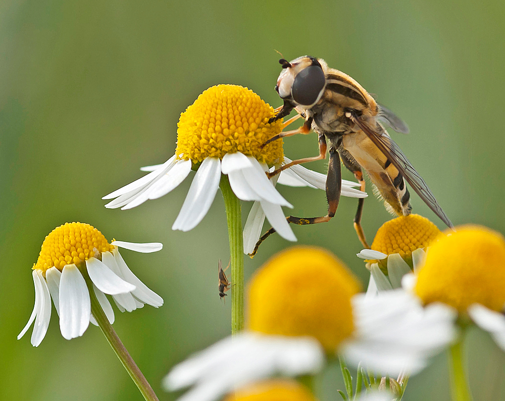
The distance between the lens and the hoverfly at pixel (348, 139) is 6.1cm.
